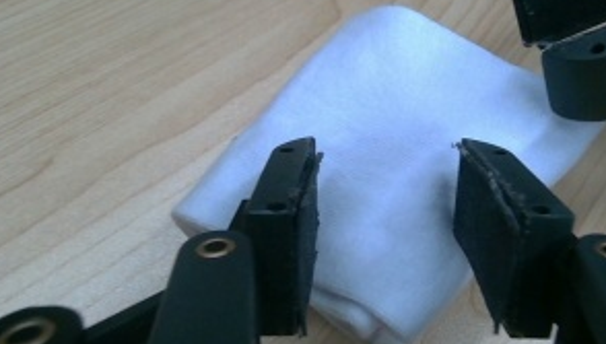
<question>camera to the surface at (x=349, y=264) longer than camera to the surface at (x=141, y=207)?</question>
<answer>Nope.</answer>
<question>From the camera's point of view, which is nearer: the surface at (x=310, y=1) or the surface at (x=337, y=338)?</question>
<answer>The surface at (x=337, y=338).</answer>
<question>What is the direct line distance between the surface at (x=349, y=264) and the surface at (x=180, y=122)?</question>
<answer>Around 90 mm.</answer>
<question>Give me the direct distance from the surface at (x=141, y=207) to the surface at (x=108, y=283).</question>
<answer>Around 24 mm.</answer>
<question>How far is the surface at (x=180, y=122) from where the picture was taken?</question>
<answer>Around 161 mm.</answer>
<question>whether the surface at (x=223, y=213) is farther from the viewer than the surface at (x=108, y=283)</question>
<answer>Nope.</answer>
<question>I'd like to know the distance between the surface at (x=223, y=213) and the surface at (x=310, y=1).</question>
<answer>Around 136 mm.</answer>
